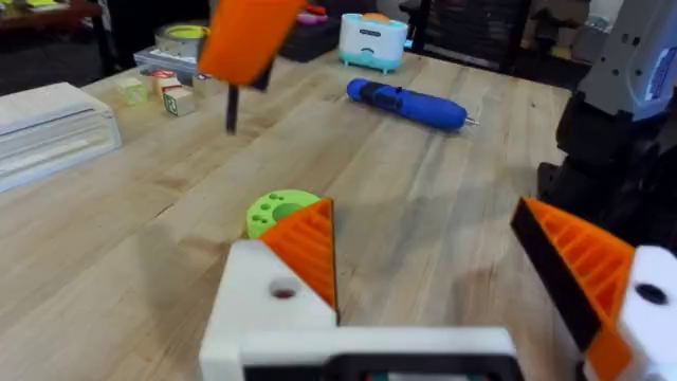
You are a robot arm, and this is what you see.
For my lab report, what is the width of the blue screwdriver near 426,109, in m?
approximately 0.043 m
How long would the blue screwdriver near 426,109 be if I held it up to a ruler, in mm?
approximately 220 mm
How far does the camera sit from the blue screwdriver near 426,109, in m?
approximately 0.610 m
